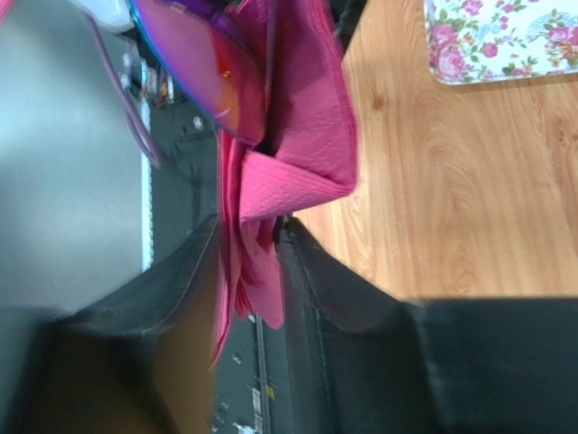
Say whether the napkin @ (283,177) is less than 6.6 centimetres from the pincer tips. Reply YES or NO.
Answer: YES
